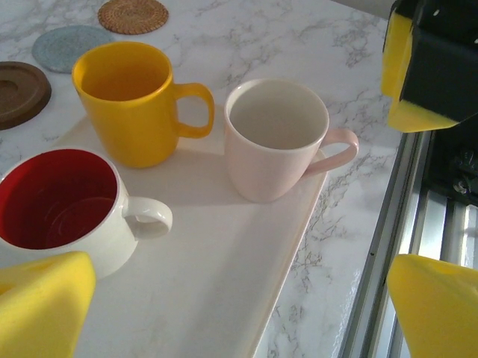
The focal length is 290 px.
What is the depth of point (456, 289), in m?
0.069
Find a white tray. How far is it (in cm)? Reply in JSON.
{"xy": [195, 294], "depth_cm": 24.4}
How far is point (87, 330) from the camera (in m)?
0.224
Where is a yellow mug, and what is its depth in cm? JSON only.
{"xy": [128, 92], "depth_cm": 30.2}
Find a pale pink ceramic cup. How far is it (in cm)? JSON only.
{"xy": [278, 130], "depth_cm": 26.3}
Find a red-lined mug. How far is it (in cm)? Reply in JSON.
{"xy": [65, 201], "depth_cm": 26.0}
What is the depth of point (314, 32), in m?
0.485
